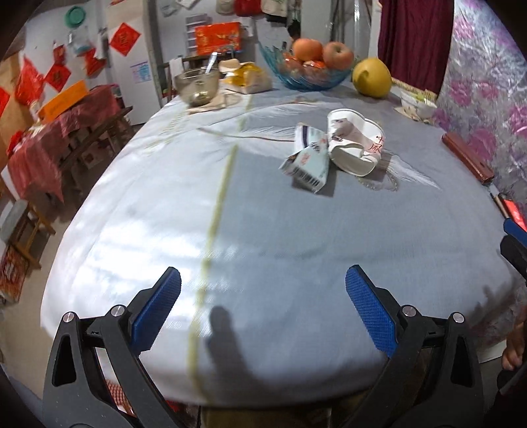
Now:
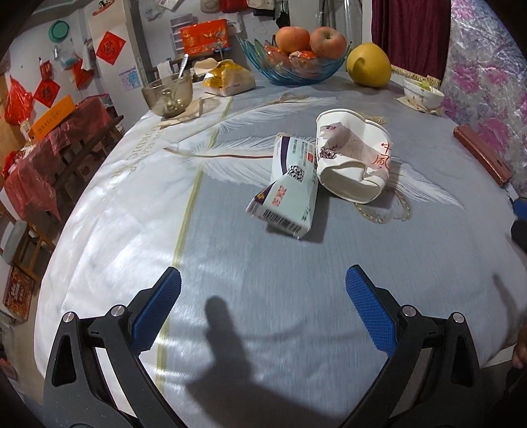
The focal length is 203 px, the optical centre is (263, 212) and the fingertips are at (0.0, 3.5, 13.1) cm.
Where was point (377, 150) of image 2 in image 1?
[373, 140]
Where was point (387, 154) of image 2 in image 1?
[380, 143]
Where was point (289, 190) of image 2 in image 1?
[311, 156]
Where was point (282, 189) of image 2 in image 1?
[307, 155]
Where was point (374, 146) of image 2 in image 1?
[370, 137]
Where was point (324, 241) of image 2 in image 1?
[334, 196]
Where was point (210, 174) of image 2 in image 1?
[243, 149]
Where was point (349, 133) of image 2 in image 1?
[352, 126]
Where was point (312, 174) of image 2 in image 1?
[325, 151]
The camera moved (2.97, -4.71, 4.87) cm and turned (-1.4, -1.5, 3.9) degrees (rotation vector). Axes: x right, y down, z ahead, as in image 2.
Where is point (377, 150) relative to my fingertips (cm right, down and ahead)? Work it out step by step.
Match in image 1: (373, 140)
Lens distortion: too large to triangulate
Depth by eye ≈ 16.7 cm
Right of the camera ≈ 11.0 cm
Down from the camera ≈ -5.9 cm
From the fingertips = (right, down, depth) − fingertips = (11.0, -5.9, 16.7) − (0.0, 3.5, 13.1) = (11.0, -9.4, 3.6) cm
Between the fingers? no
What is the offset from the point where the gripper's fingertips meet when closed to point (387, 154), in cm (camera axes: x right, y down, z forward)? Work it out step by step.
Match in image 1: (380, 143)
Lens distortion: too large to triangulate
Depth by eye ≈ 16.2 cm
Right of the camera ≈ 11.8 cm
Down from the camera ≈ -5.5 cm
From the fingertips = (right, down, depth) − fingertips = (11.8, -5.5, 16.2) − (0.0, 3.5, 13.1) = (11.8, -9.0, 3.1) cm
Between the fingers? no
